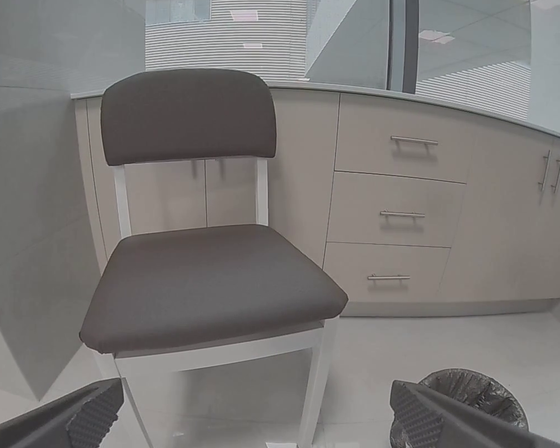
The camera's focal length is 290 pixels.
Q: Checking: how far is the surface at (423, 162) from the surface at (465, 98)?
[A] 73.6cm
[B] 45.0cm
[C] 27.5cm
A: [A]
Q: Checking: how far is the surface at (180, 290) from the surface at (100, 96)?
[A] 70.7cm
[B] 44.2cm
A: [A]
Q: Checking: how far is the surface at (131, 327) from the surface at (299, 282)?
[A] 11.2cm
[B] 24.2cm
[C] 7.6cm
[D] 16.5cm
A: [B]
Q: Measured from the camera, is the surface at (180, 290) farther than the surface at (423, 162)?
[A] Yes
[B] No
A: [B]
